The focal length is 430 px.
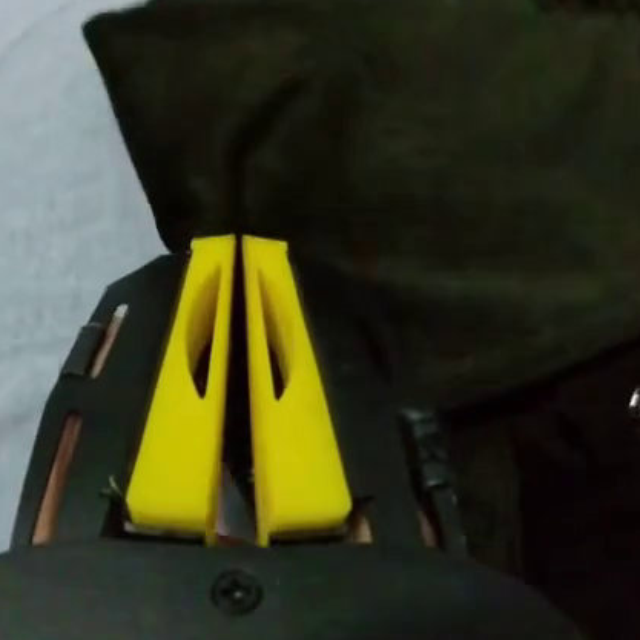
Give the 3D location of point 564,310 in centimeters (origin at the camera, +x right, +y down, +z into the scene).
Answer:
(10.3, -0.1, 17.0)

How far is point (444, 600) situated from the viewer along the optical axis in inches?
2.08

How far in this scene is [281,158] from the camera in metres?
0.164

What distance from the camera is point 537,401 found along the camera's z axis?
0.163 meters

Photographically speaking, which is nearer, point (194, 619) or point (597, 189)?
point (194, 619)

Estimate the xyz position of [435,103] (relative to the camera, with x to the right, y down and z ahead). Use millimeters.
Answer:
(57, -97, 182)

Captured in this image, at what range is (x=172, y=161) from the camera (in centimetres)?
16.0

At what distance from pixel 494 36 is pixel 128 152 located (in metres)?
0.203

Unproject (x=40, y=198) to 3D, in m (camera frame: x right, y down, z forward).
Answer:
(-0.126, -0.053, 0.163)

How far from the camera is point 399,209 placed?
6.54 inches

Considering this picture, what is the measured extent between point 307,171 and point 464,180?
2.66 inches

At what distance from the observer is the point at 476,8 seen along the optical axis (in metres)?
0.201

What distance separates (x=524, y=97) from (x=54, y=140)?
236mm

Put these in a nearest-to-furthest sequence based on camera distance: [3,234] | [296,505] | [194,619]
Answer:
[194,619] → [296,505] → [3,234]

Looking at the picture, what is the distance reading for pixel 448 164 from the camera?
17.5 centimetres

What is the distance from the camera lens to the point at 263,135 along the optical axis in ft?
0.541

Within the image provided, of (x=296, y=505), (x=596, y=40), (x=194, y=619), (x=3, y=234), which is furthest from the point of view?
(x=596, y=40)

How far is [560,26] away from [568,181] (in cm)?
11.5

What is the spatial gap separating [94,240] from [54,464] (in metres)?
0.127

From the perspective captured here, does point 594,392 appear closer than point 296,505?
No

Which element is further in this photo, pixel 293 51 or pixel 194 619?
pixel 293 51

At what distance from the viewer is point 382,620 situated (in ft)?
0.164

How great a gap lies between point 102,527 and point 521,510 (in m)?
0.157
